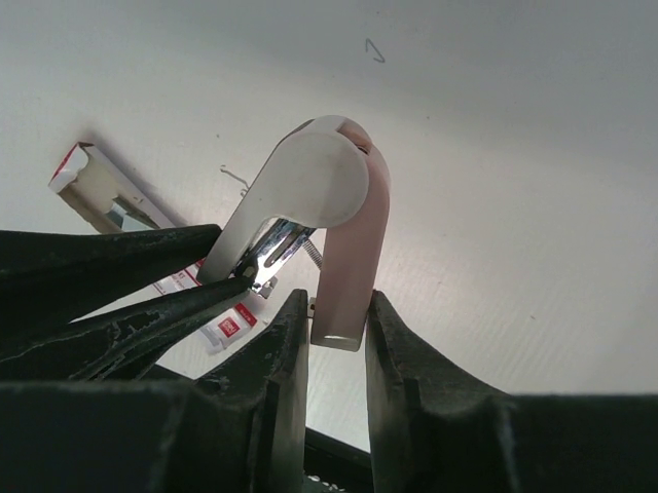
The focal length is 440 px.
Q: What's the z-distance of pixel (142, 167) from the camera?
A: Roughly 254 millimetres.
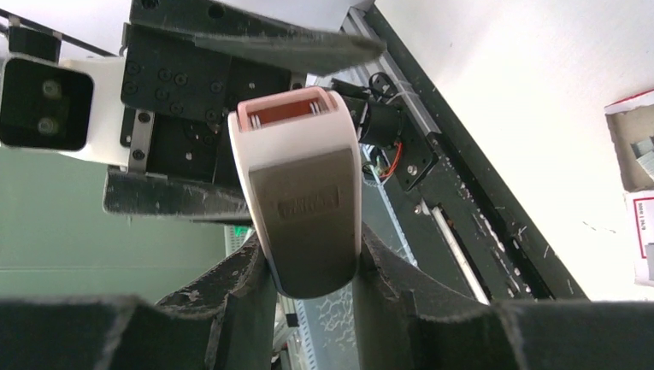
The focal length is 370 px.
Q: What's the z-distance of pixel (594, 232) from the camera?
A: Roughly 305 millimetres.
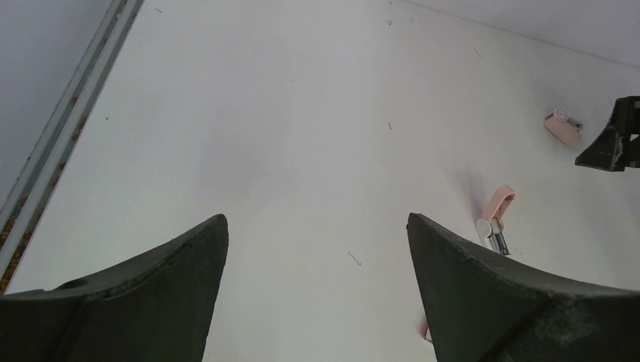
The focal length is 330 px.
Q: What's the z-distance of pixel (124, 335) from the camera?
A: Roughly 71 millimetres.
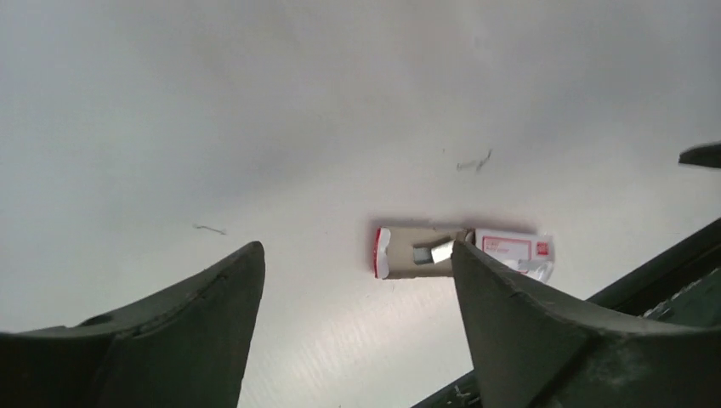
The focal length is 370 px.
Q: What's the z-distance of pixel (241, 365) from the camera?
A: Roughly 122 millimetres.
